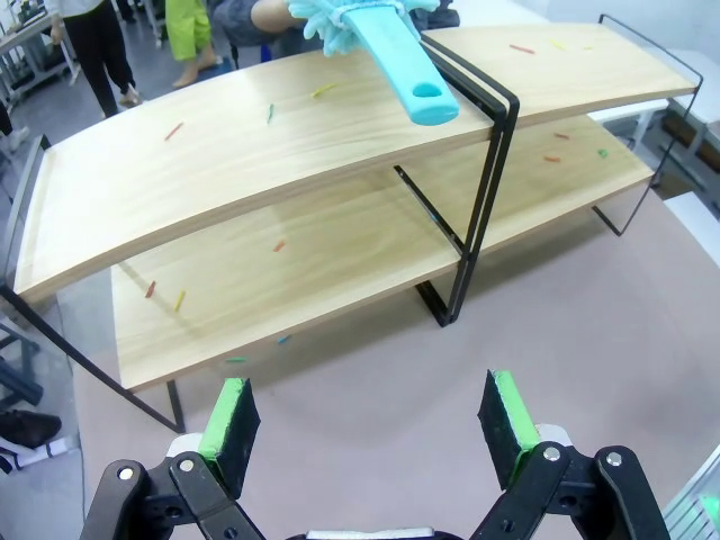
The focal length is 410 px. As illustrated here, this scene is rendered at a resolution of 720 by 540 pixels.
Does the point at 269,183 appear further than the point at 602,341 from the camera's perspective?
No

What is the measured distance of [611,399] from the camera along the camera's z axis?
1.645 ft

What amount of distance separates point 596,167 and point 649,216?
11.50 inches

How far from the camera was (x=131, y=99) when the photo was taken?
2.603 meters

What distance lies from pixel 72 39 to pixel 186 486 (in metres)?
3.165

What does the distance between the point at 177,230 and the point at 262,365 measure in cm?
33.6

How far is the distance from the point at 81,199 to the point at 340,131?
21.7 centimetres

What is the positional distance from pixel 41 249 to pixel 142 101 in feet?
10.216

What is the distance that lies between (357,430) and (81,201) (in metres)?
0.410

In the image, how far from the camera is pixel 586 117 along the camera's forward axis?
2.033 feet

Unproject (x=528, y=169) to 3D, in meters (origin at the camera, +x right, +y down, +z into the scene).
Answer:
(0.237, -0.152, 0.533)

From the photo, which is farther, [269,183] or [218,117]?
[218,117]

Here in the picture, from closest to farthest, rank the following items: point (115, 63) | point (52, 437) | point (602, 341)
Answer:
1. point (602, 341)
2. point (52, 437)
3. point (115, 63)

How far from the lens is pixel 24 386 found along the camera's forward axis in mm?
1288

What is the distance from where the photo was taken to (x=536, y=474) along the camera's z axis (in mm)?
82

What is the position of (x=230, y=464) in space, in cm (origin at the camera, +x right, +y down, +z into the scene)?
(-3.7, 5.2, 10.2)

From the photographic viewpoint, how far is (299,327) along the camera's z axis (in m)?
0.415

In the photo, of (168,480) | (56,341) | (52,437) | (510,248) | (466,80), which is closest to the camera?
(168,480)

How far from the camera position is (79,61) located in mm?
2108

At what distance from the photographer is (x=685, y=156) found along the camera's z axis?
2078 mm

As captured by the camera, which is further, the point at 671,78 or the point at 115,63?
the point at 115,63

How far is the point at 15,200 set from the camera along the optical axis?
258 mm

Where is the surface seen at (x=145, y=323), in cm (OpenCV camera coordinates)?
(-24.0, 5.3, 41.1)
